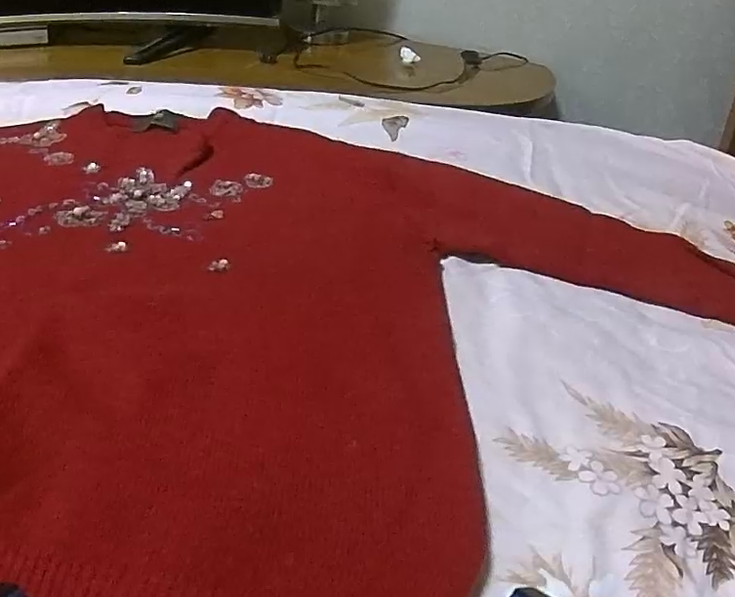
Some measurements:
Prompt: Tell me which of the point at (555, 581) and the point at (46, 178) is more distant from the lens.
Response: It's the point at (46, 178).

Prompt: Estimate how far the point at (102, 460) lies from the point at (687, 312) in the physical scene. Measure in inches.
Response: My estimate is 16.1 in.

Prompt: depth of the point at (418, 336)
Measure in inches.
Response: The depth is 15.3 in.

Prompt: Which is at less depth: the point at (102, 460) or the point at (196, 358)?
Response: The point at (102, 460), it seems.

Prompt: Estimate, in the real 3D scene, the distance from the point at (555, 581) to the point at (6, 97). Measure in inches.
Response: Somewhere around 26.4 in.

